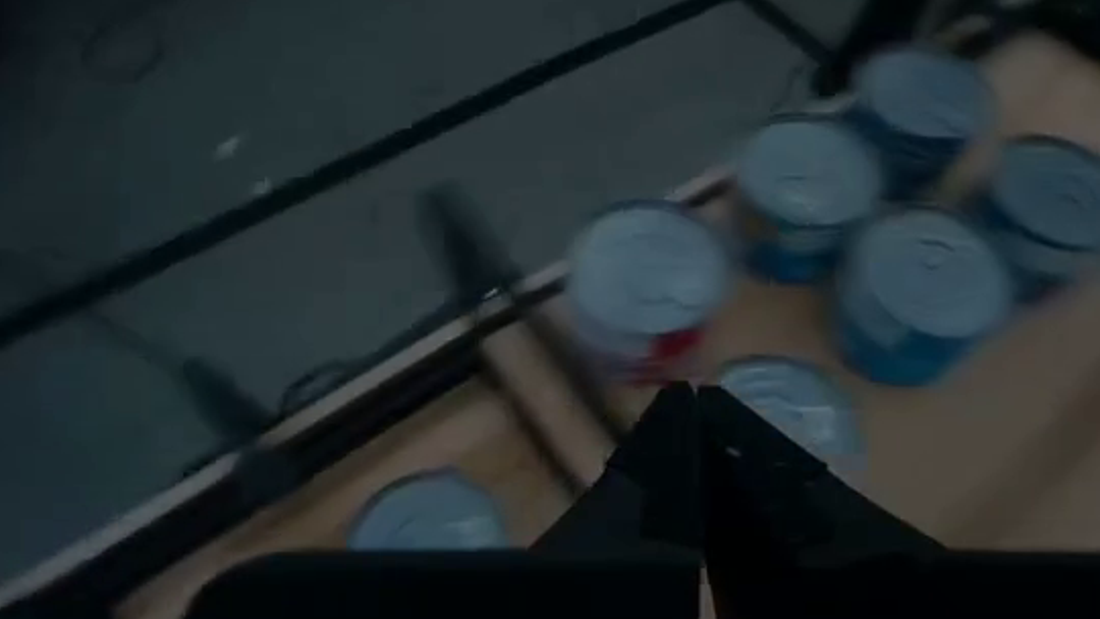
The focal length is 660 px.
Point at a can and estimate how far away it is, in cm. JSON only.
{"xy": [809, 180], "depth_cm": 38.2}
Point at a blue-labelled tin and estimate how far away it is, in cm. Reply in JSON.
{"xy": [921, 290], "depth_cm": 34.5}
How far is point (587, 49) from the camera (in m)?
1.84
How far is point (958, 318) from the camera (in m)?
0.34
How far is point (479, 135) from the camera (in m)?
1.66
